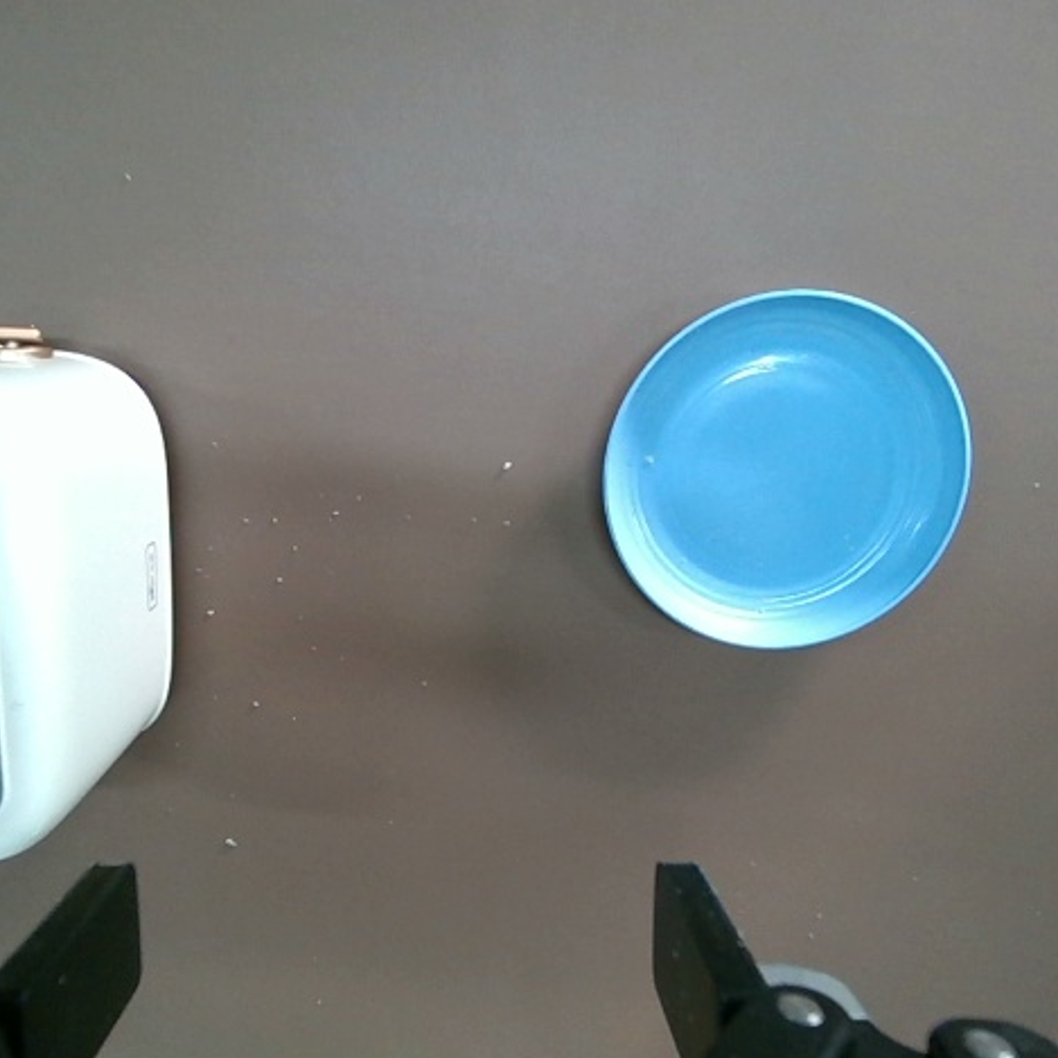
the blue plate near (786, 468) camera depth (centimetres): 49.3
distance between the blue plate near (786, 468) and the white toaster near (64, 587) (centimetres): 38.0
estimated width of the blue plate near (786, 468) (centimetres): 19.9
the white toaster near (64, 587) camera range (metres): 0.378
